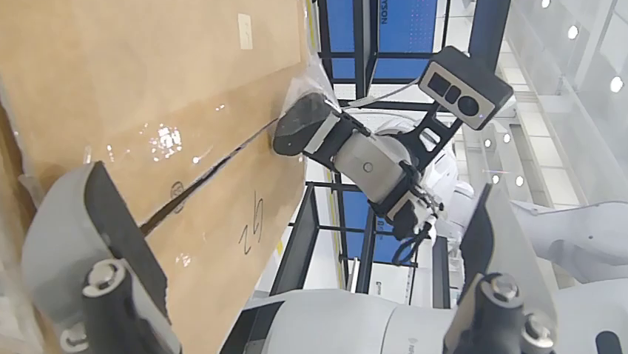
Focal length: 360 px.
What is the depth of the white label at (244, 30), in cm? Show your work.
True size ~ 2.1 cm
Edge pixels: (244, 13), (246, 49)
Size in pixels = sqrt((246 - 244)**2 + (49 - 13)**2) = 36 px
Distance from the camera = focal length * true size / size in pixels = 360 * 2.1 / 36 = 21.0 cm
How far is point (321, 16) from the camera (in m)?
2.915
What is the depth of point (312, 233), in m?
1.934
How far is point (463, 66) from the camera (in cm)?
27.6
